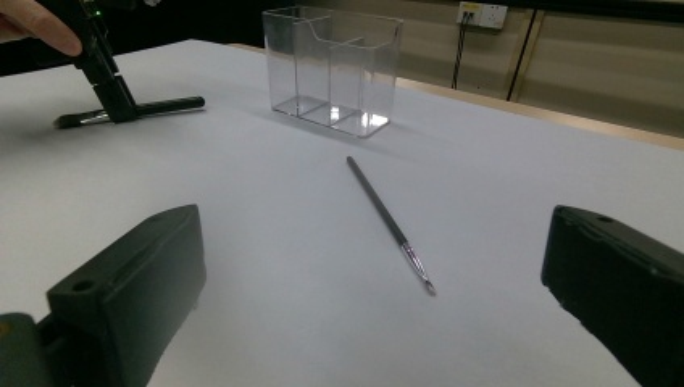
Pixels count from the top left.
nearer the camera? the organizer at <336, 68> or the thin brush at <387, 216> The thin brush.
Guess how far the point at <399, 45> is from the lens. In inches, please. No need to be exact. 13 in.
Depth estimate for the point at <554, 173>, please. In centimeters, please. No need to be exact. 30 cm.
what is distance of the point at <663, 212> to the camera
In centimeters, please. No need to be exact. 25 cm.
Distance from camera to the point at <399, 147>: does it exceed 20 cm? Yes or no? Yes.
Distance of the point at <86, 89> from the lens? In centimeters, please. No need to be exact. 43 cm.
